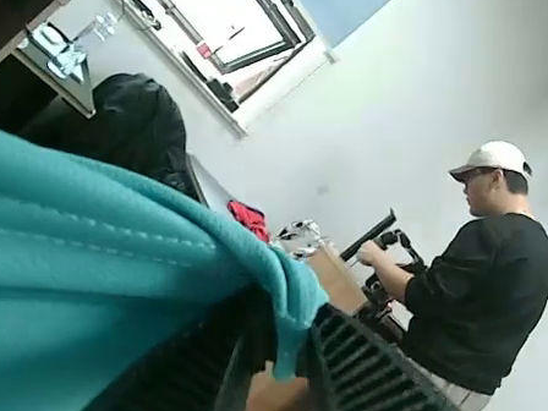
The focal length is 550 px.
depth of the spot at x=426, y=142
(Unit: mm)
The depth is 3234 mm.
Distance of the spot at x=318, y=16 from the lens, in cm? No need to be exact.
Depth: 277 cm.
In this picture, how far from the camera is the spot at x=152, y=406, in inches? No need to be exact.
4 in.
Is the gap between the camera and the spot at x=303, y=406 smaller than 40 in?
nope
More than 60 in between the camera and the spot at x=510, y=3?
yep
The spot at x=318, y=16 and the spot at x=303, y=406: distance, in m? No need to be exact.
Just about 1.88 m.
